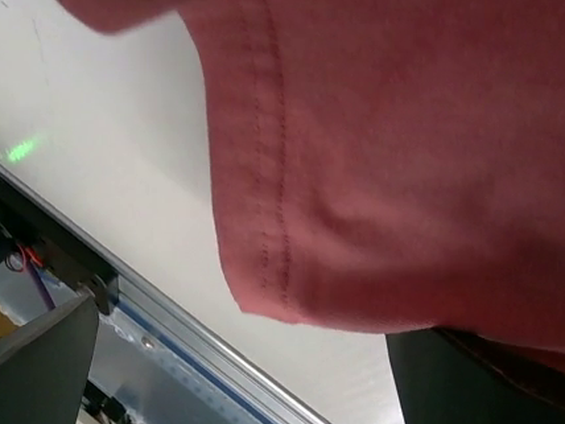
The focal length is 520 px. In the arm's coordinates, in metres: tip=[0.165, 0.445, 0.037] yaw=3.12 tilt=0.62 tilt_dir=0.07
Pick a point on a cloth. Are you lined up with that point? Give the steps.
Cloth: at (436, 107)
Spot straight below the gripper: (254, 288)
Error right in the picture ≈ 0.029 m
Error up in the picture ≈ 0.071 m
Picture right, in the arm's axes = (cos(yaw), sin(yaw)) = (cos(3.12), sin(3.12)) = (-1.000, 0.022)
Picture up, in the arm's axes = (-sin(yaw), cos(yaw)) = (-0.022, -1.000)
Move = error right × picture right + error up × picture up = 0.029 × (-1.000, 0.022) + 0.071 × (-0.022, -1.000) = (-0.031, -0.070) m
New position = tip + move = (0.165, 0.445) + (-0.031, -0.070) = (0.134, 0.375) m
Length of the move = √((-0.031)² + (-0.070)²) = 0.077 m
Lined up (within 0.02 m)? 0.077 ≥ 0.02, so no
